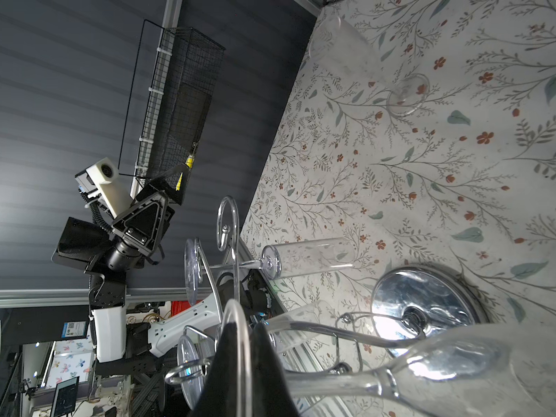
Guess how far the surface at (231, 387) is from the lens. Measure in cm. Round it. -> 6 cm
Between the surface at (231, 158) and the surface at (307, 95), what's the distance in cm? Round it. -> 30 cm
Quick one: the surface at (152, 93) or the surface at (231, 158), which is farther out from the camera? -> the surface at (231, 158)
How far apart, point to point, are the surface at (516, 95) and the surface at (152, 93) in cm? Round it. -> 68 cm
